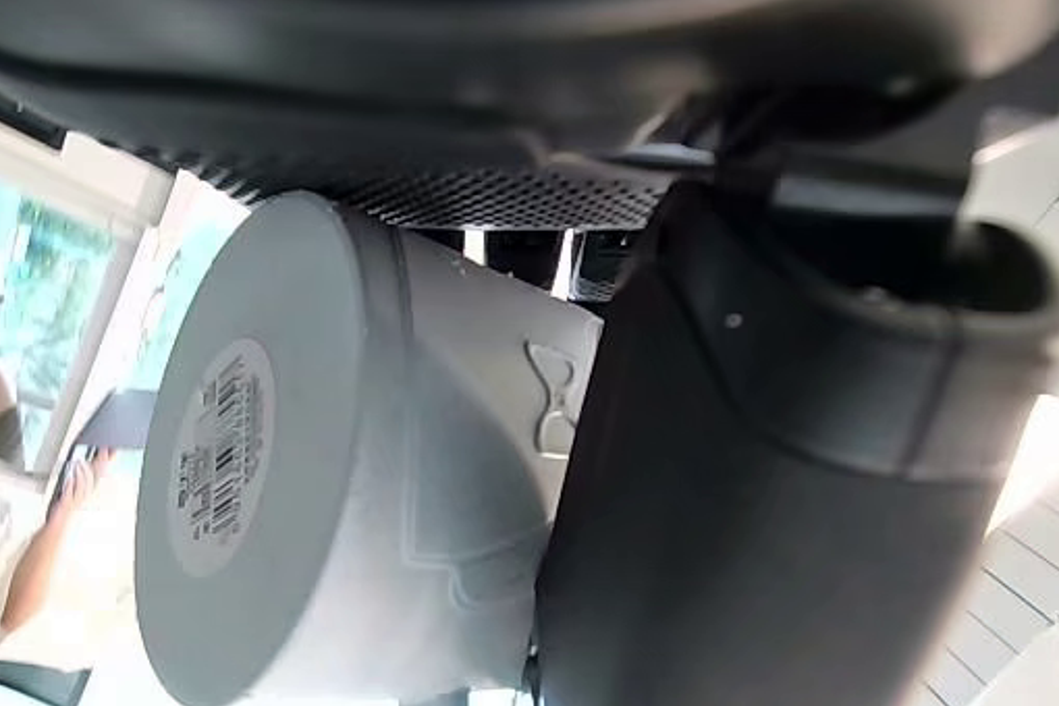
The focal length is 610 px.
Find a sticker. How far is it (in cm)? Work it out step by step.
Location: (225, 441)
Edge pixels: (197, 576), (245, 340)
Apparent span = sqrt((245 - 197)**2 + (576 - 340)**2) = 241 px
Actual span ~ 3.1 cm
Distance from the camera = focal length * actual span / apparent span = 610 * 3.1 / 241 = 7.8 cm
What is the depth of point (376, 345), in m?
0.067
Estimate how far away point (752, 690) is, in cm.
5.8
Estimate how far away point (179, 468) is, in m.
0.088
